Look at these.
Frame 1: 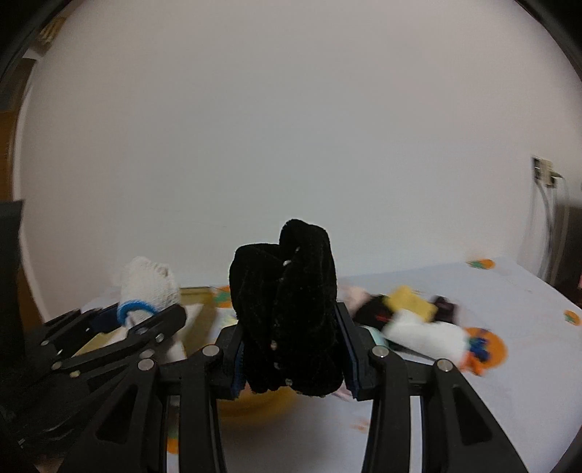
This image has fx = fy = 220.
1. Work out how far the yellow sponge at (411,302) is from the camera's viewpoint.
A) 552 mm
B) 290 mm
B) 290 mm
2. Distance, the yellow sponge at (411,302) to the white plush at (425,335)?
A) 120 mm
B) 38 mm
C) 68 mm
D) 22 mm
C) 68 mm
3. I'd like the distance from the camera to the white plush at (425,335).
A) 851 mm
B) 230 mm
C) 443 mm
B) 230 mm
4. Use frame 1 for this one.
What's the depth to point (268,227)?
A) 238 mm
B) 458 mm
B) 458 mm
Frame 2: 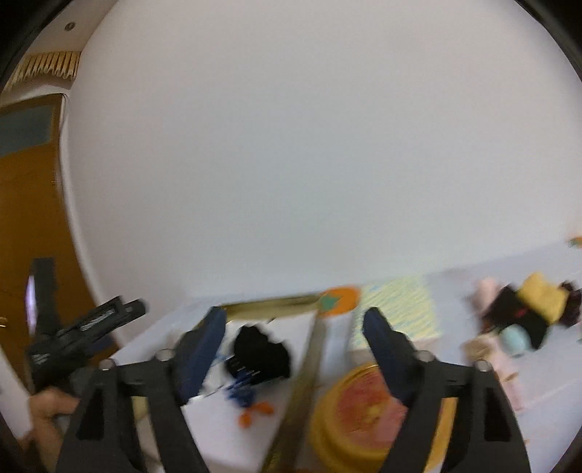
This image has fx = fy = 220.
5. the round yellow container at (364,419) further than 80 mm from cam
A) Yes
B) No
A) Yes
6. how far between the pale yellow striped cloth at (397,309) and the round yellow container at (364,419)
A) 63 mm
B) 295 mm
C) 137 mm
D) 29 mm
C) 137 mm
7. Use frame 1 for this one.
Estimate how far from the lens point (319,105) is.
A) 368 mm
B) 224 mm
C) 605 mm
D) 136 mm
A) 368 mm
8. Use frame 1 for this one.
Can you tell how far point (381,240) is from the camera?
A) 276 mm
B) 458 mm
B) 458 mm
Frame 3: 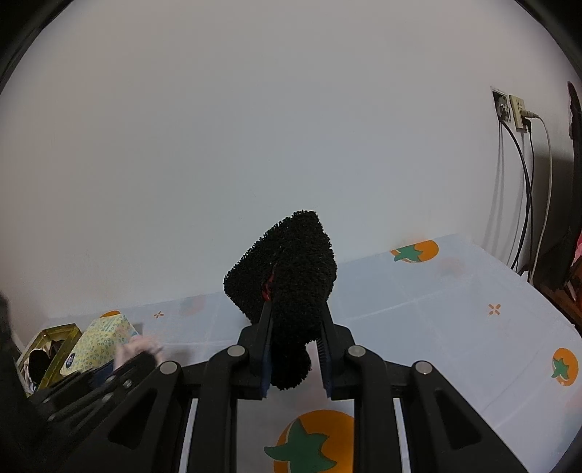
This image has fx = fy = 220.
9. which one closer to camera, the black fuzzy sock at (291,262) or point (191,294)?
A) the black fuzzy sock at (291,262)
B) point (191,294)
A) the black fuzzy sock at (291,262)
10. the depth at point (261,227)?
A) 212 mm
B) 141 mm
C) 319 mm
C) 319 mm
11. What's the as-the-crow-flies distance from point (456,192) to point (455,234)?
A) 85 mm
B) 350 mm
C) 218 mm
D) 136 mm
A) 85 mm
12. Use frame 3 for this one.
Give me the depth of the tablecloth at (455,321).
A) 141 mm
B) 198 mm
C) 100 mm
B) 198 mm
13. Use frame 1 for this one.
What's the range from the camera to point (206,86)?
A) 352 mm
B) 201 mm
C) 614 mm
A) 352 mm
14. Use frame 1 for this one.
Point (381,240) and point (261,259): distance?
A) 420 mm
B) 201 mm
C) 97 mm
A) 420 mm
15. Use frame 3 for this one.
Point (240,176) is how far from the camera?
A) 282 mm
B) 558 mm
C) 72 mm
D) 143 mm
A) 282 mm
